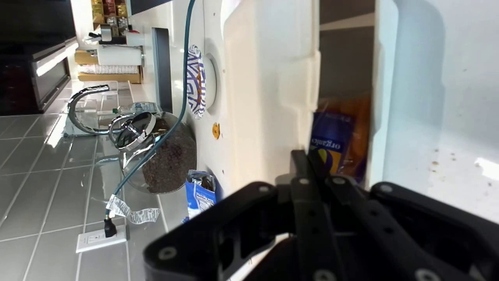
* **distance camera to the lid at (137,131):** 76.2 centimetres
* **max dimension of the lid at (137,131):** 13.5 centimetres
